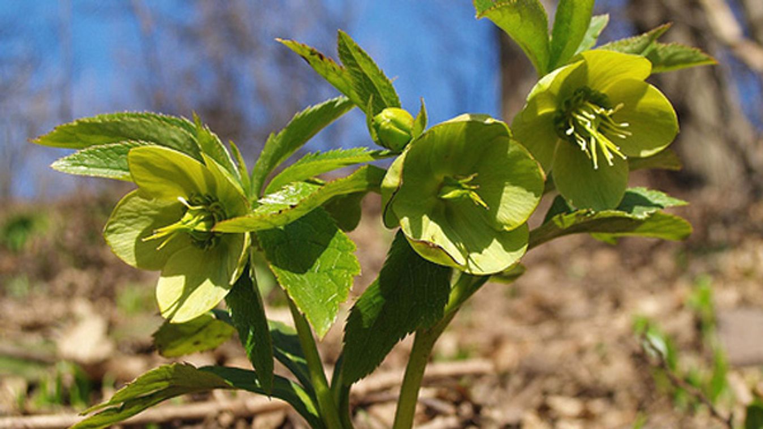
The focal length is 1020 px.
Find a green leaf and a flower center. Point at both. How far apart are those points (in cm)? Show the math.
Green leaf: at (301, 200), depth ≈ 23.8 cm
Flower center: at (591, 124), depth ≈ 26.3 cm
Difference in the image plane ≈ 7.5 cm
Depth difference = 26.3 - 23.8 = 2.5 cm
Distance = √(difference in the image plane² + depth difference²) = √(7.5² + 2.5²) = 7.9 cm
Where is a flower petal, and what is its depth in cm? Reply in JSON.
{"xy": [197, 279], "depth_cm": 25.5}
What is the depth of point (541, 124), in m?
0.268
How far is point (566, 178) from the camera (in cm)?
27.0
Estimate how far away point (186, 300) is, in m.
0.251
